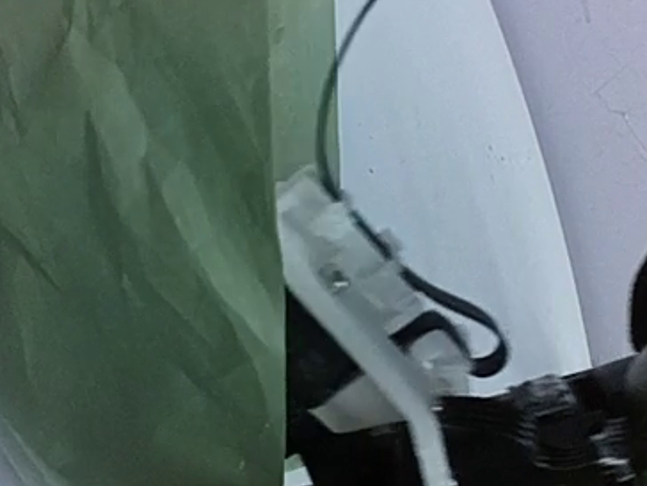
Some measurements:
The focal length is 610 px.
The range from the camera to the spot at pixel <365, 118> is 0.422 m.
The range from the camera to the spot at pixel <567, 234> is 0.727 m.
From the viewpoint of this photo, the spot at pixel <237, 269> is 0.136 m away.
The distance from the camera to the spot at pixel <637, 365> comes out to 0.140 m.
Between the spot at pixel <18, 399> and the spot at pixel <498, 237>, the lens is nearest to the spot at pixel <18, 399>.
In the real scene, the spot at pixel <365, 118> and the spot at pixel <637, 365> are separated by 0.310 m, point to point.
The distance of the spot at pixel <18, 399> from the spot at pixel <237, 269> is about 0.107 m.
